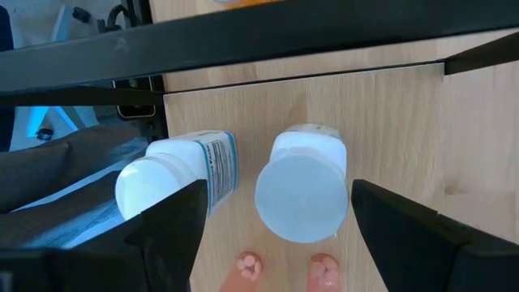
Fingertips to the white medicine bottle: how far? Tell me briefly. Distance from the claw tips to the white medicine bottle is estimated at 0.007 m.
